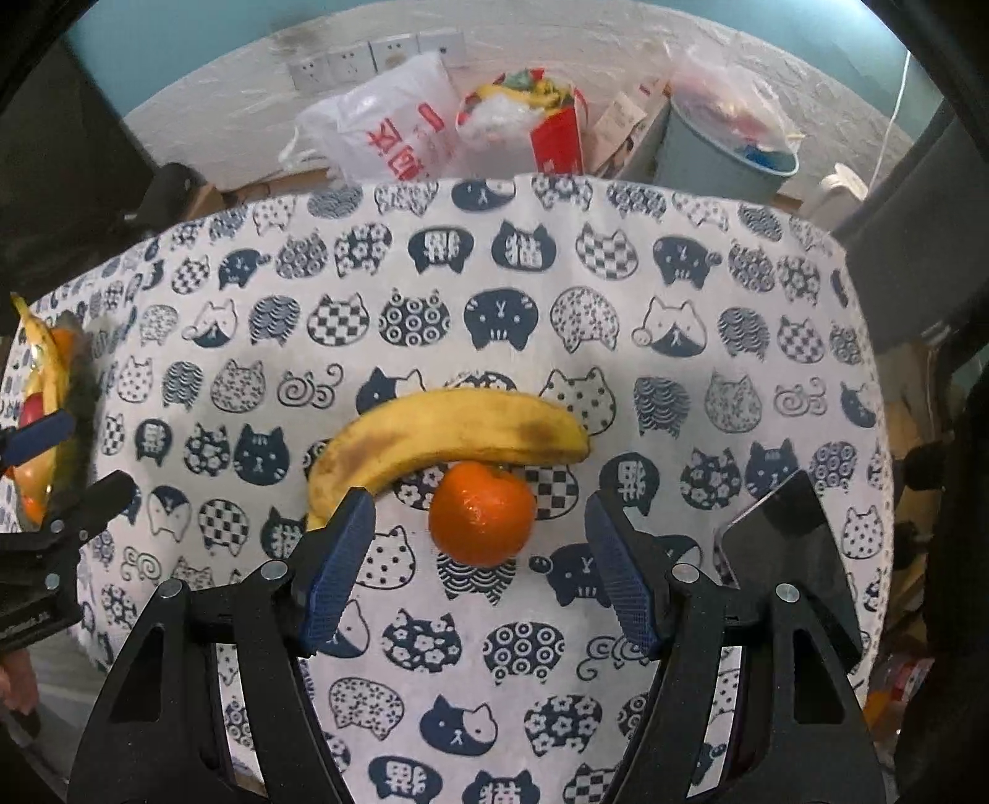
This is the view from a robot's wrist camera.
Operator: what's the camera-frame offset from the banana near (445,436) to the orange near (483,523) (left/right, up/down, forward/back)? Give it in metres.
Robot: Right 0.016m / down 0.034m / back 0.019m.
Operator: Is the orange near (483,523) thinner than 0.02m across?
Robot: Nope.
